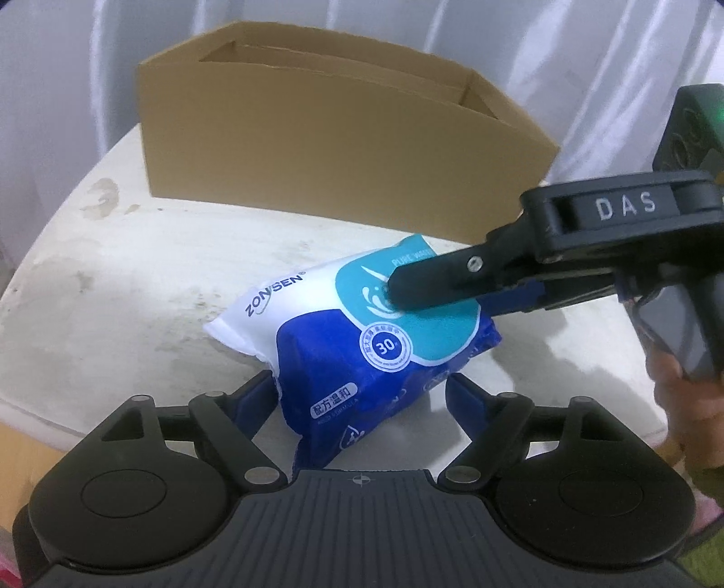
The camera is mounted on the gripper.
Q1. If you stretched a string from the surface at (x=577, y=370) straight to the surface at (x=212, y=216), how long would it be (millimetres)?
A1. 296mm

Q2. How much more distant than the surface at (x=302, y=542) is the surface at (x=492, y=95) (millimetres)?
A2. 249mm

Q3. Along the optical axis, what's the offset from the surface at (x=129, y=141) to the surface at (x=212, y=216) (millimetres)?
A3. -41mm

